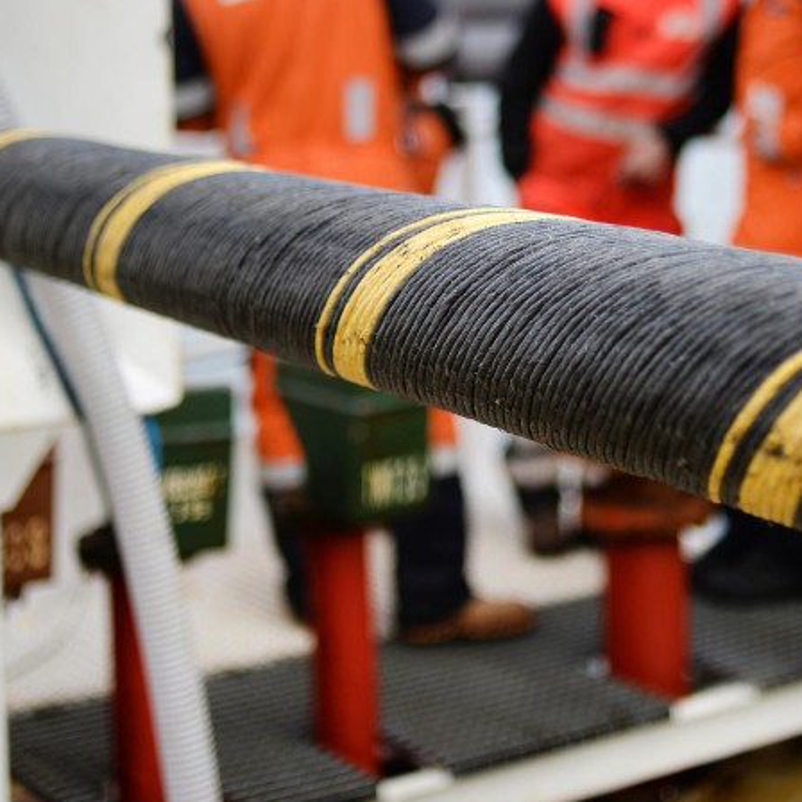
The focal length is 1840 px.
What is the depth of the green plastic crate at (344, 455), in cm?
279.3
